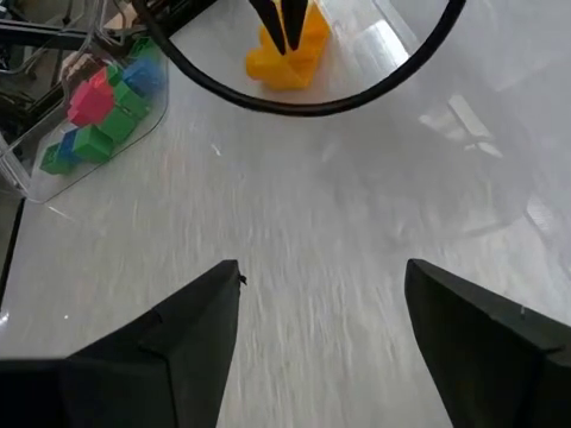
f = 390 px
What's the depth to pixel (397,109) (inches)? 10.8 inches
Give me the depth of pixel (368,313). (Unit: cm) 22.4 centimeters
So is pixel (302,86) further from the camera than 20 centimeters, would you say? yes
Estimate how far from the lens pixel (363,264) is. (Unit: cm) 23.9 centimeters
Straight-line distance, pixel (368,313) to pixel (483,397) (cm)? 15.4 centimeters
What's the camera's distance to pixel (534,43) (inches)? 9.5 inches
